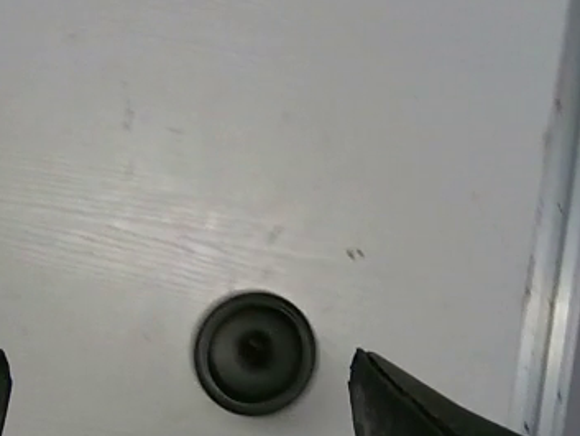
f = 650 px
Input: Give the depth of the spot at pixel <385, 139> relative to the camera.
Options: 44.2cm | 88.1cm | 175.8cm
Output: 44.2cm
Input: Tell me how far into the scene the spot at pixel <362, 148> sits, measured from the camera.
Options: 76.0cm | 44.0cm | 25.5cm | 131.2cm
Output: 44.0cm
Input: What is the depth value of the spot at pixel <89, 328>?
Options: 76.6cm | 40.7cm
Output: 40.7cm
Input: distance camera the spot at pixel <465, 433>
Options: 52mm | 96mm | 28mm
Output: 96mm
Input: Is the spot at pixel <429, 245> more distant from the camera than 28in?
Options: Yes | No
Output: No
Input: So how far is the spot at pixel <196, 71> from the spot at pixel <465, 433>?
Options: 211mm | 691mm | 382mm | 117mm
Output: 382mm
